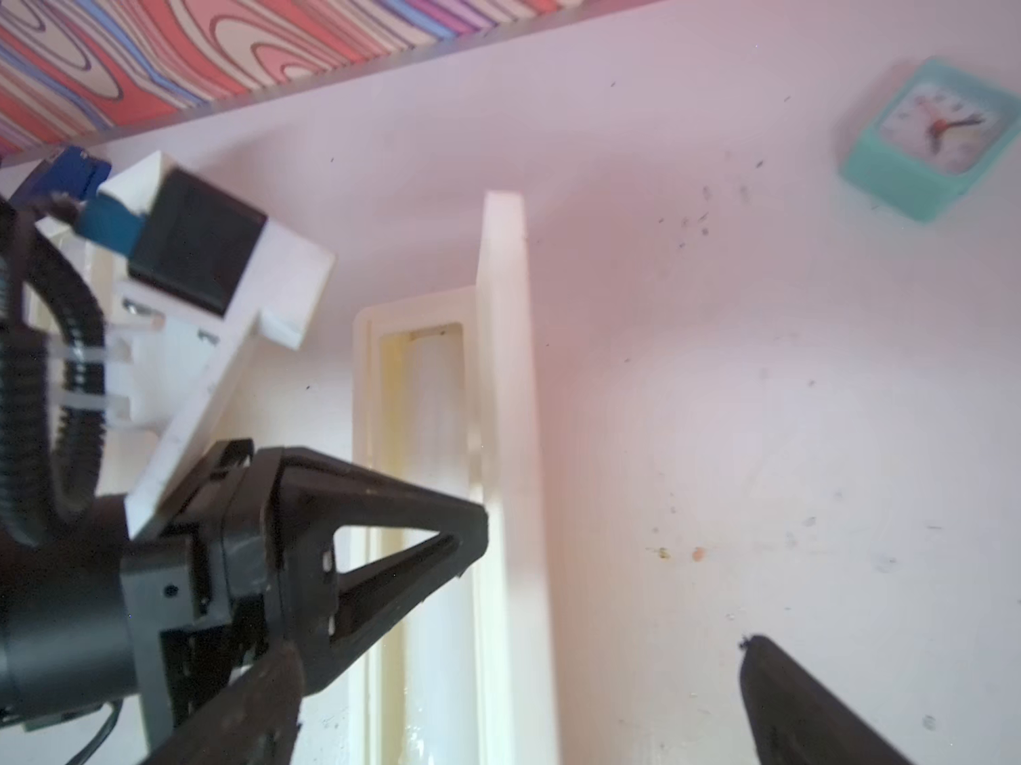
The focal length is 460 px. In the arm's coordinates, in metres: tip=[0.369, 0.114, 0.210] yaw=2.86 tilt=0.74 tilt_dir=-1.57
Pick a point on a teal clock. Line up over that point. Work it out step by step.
Teal clock: at (937, 136)
Where the gripper would land: (611, 572)
Gap right in the image: about 0.202 m
Gap up in the image: about 0.240 m
Image right, in the arm's axes = (cos(yaw), sin(yaw)) = (cos(2.86), sin(2.86)) = (-0.961, 0.278)
Image up, in the arm's axes = (-sin(yaw), cos(yaw)) = (-0.278, -0.961)
Move = gap right * image right + gap up * image up = 0.202 * (-0.961, 0.278) + 0.240 * (-0.278, -0.961) = (-0.261, -0.174) m
New position = tip + move = (0.369, 0.114) + (-0.261, -0.174) = (0.108, -0.060) m
Length of the move = sqrt((-0.261)^2 + (-0.174)^2) = 0.314 m
Lined up before moving (within 0.02 m)? 0.314 >= 0.02, so no
